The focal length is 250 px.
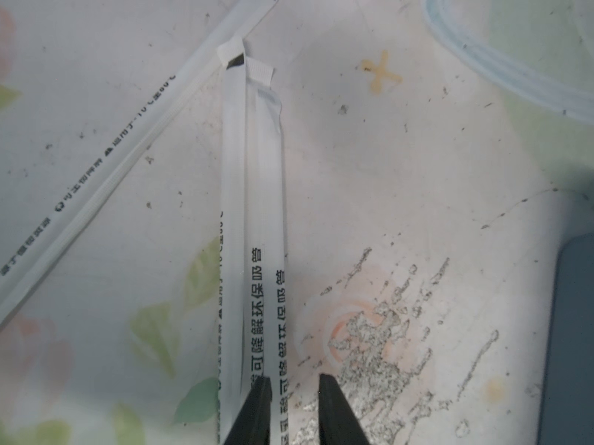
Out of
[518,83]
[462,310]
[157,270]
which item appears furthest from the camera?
[518,83]

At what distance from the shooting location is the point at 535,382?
0.134 metres

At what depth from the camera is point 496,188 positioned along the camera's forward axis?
0.144m

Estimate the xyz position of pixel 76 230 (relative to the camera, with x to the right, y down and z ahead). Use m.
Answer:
(-0.096, 0.003, 0.108)

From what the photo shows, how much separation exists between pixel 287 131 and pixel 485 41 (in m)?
0.130

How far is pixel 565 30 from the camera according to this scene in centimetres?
16.3

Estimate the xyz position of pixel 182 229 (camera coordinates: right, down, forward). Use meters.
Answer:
(-0.053, 0.003, 0.115)

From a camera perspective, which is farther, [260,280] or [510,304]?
[510,304]

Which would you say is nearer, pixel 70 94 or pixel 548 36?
pixel 70 94

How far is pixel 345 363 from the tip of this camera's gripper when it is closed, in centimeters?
3.8

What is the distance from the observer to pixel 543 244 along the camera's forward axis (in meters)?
0.144

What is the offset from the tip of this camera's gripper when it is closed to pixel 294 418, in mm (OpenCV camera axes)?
(0, 30, 20)

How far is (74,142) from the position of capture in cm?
11.2

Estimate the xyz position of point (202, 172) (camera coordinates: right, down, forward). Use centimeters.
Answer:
(-4.5, -2.2, 11.9)

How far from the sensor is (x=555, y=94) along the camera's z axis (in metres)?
0.157

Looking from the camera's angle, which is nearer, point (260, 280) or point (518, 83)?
point (260, 280)

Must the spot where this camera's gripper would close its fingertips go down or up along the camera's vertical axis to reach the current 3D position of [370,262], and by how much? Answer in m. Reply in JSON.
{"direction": "up", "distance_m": 0.036}

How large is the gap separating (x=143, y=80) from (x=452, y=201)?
0.166m

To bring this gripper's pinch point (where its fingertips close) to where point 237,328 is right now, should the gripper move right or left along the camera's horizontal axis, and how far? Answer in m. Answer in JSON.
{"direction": "left", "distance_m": 0.026}

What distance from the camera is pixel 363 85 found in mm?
138

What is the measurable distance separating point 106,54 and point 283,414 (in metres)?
0.175

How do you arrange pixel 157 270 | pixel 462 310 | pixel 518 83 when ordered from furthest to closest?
pixel 518 83
pixel 462 310
pixel 157 270

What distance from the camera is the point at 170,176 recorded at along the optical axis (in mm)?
117

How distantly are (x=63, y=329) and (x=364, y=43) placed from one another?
193 millimetres

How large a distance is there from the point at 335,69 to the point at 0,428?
0.213 m

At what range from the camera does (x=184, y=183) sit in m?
0.117

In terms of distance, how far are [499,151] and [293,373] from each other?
0.528 feet
